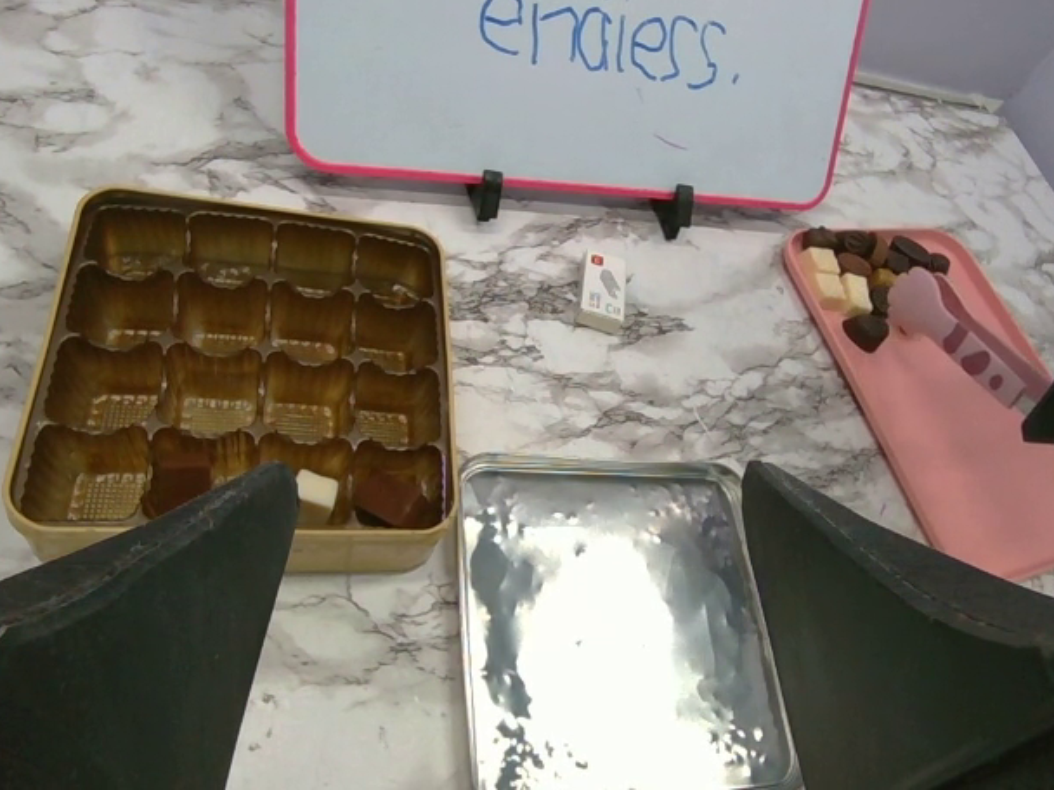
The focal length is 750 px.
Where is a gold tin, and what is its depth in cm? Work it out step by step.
Position in the image: (247, 347)
Edge pixels: (38, 370), (451, 391)
Apparent size = √((451 − 38)² + (391 − 370)²) = 414 px
Actual size ≈ 18.1 cm
Distance = focal length × actual size / apparent size = 750 × 18.1 / 414 = 32.8 cm
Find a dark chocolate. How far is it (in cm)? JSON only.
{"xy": [865, 330], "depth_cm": 58.3}
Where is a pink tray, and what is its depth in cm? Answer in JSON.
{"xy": [1013, 511], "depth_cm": 55.2}
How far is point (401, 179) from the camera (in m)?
0.489
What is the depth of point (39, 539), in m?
0.291
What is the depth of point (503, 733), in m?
0.356
